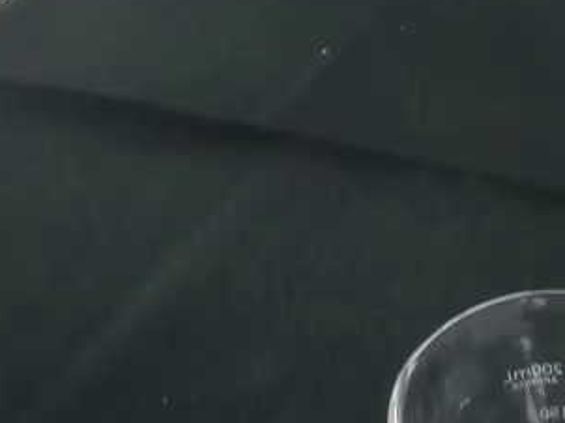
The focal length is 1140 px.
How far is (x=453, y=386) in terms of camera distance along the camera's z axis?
266 mm

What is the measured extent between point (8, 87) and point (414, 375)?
392mm

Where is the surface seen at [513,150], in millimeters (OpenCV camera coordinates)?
(94, -25, 458)

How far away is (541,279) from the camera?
0.399 metres

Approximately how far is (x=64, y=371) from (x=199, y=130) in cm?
14.3

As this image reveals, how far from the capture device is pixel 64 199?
1.672ft

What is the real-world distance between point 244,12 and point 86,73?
85 millimetres

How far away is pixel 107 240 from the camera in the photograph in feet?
1.575

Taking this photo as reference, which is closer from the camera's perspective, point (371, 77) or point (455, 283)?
point (455, 283)

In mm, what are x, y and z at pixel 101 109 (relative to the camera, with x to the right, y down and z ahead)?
(-85, -49, 559)

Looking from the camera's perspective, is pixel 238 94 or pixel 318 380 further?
pixel 238 94

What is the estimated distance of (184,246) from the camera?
0.465 metres

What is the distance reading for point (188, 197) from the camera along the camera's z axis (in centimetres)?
48.9

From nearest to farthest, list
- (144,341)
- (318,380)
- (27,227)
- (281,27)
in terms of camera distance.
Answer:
(318,380) < (144,341) < (27,227) < (281,27)

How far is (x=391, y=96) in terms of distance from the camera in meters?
0.508

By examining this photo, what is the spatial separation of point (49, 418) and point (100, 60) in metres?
0.237

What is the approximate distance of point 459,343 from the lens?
0.865ft

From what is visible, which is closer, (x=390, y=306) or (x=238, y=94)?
(x=390, y=306)

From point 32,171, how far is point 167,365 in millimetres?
155

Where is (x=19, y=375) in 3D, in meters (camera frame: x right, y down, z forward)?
(-0.095, 0.060, 0.432)

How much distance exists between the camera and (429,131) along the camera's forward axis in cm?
48.2

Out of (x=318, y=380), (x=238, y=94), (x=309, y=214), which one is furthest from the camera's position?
(x=238, y=94)

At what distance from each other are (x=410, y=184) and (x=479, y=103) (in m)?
0.057
